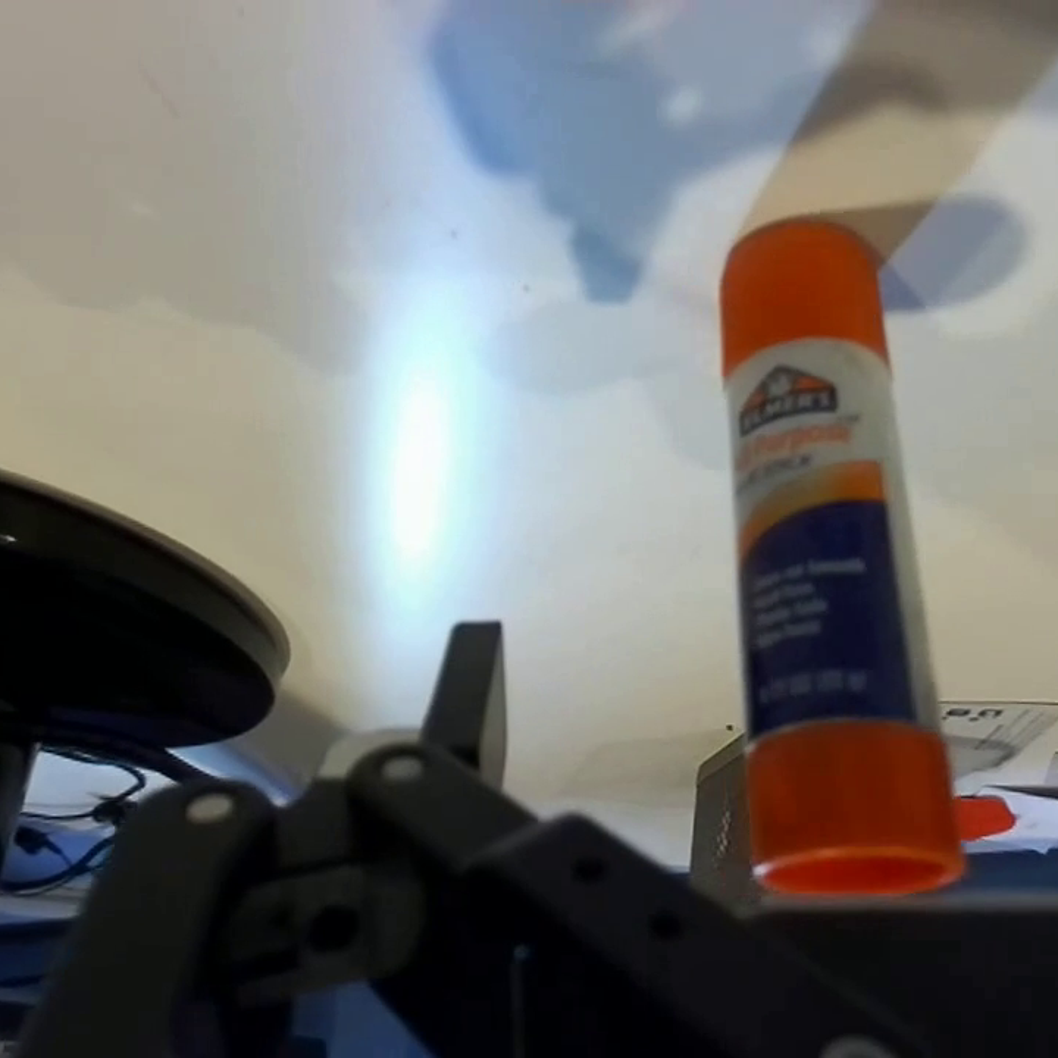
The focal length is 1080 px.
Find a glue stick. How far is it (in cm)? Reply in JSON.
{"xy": [850, 766], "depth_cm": 13.8}
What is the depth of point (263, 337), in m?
0.206
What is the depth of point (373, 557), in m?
0.286
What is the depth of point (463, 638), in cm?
14.8
